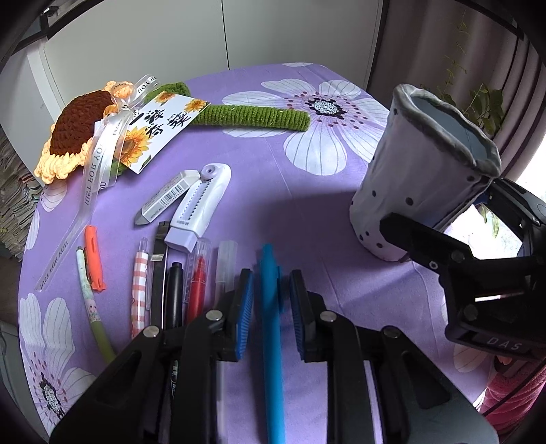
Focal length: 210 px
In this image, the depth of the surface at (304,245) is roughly 14.2 cm.
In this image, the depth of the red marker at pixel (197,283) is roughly 12.2 cm.
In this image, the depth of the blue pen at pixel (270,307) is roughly 11.2 cm.
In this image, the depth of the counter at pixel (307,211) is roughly 15.6 cm.
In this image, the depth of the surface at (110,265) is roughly 13.0 cm.
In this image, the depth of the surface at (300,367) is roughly 10.1 cm.
